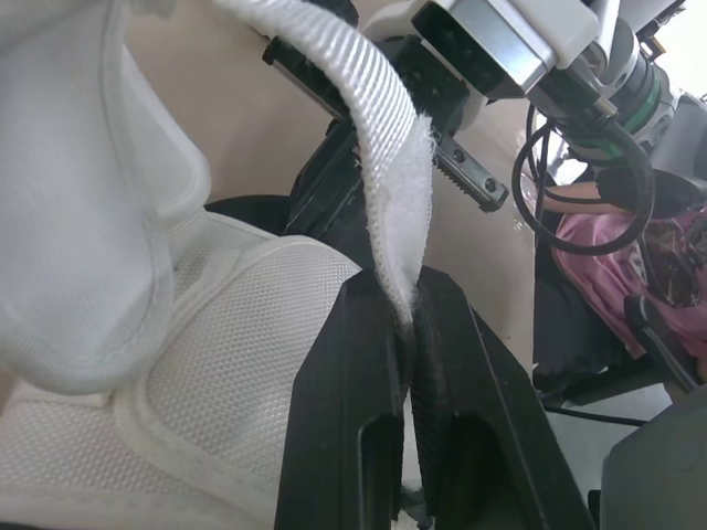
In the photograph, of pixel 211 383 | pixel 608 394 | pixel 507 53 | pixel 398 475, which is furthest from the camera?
pixel 608 394

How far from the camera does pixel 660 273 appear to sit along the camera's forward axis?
2.893 ft

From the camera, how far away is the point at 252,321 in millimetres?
105

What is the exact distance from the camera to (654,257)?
89.1 centimetres

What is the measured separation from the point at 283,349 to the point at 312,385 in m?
0.04

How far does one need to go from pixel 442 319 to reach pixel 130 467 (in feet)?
0.22

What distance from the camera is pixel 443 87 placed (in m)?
0.17

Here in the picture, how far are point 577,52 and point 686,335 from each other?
0.95 m

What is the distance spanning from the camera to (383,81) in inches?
2.63

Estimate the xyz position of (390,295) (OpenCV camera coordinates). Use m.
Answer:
(0.006, 0.005, 0.073)

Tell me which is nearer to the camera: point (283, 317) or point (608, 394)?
point (283, 317)

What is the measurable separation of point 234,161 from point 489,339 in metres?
0.18

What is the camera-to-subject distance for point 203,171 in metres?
0.13

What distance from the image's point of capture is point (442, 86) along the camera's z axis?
0.17 metres

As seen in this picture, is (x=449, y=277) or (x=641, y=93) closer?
(x=449, y=277)

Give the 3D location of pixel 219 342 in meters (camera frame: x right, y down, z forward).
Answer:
(-0.031, 0.018, 0.098)

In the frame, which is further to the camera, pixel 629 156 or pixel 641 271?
pixel 641 271

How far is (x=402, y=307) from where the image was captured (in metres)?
0.07

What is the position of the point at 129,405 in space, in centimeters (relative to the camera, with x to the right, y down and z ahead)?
(-4.6, 2.9, 8.6)

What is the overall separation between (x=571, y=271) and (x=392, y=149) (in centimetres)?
94.2

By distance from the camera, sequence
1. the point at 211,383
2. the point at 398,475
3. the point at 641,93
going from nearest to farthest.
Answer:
the point at 398,475 → the point at 211,383 → the point at 641,93

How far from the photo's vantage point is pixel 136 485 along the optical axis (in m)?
0.08

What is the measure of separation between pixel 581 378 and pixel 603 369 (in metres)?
0.05
